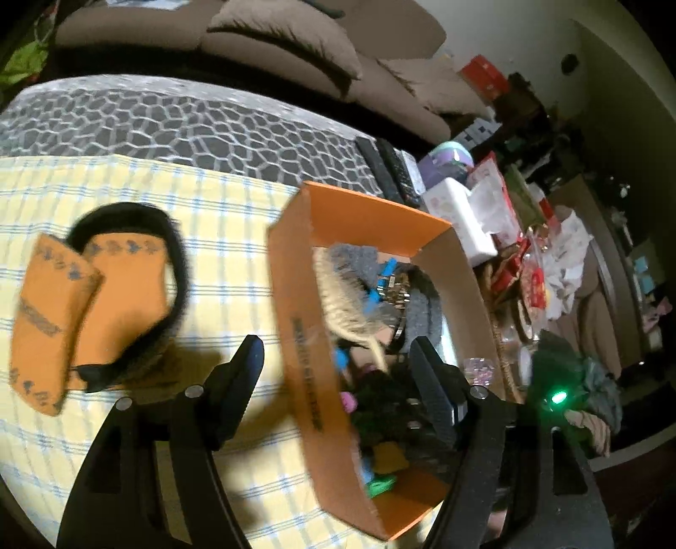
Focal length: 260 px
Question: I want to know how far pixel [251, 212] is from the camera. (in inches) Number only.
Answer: 10.8

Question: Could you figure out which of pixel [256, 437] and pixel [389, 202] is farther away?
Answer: pixel [389, 202]

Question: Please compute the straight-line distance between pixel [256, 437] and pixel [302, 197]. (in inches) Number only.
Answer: 8.2

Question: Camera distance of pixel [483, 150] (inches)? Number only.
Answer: 69.0

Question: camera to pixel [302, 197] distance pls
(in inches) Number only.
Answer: 8.1

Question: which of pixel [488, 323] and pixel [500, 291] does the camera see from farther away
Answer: pixel [500, 291]

